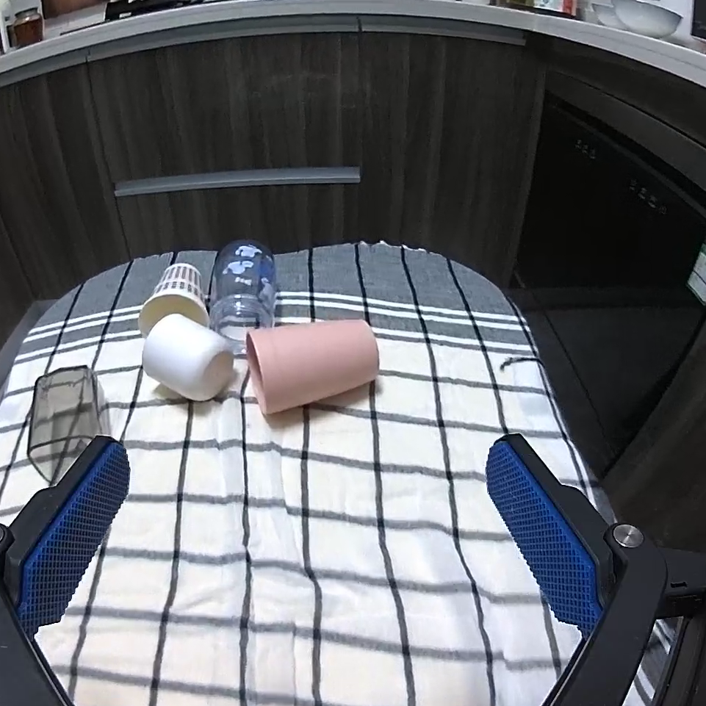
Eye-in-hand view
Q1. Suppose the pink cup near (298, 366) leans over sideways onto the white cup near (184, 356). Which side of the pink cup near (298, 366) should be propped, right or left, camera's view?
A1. Left.

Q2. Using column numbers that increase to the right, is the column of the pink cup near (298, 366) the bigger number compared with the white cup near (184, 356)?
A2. Yes.

